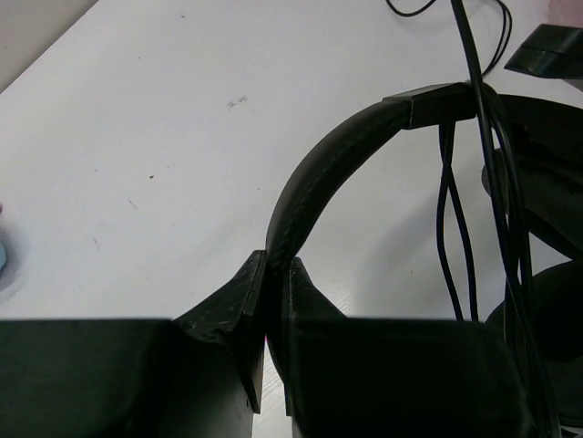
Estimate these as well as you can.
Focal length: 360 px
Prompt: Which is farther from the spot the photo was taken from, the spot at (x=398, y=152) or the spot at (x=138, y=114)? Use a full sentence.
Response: Between the spot at (x=138, y=114) and the spot at (x=398, y=152), the one that lies farther from the camera is the spot at (x=138, y=114).

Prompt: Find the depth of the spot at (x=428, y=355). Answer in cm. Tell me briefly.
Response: The camera depth at the spot at (x=428, y=355) is 3.1 cm.

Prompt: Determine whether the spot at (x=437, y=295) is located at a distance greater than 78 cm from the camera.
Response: No.

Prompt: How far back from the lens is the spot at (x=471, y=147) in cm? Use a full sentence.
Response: Relative to the camera, the spot at (x=471, y=147) sits at a depth of 34.3 cm.

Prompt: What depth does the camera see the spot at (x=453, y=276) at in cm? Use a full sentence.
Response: The estimated depth of the spot at (x=453, y=276) from the camera is 32.2 cm.

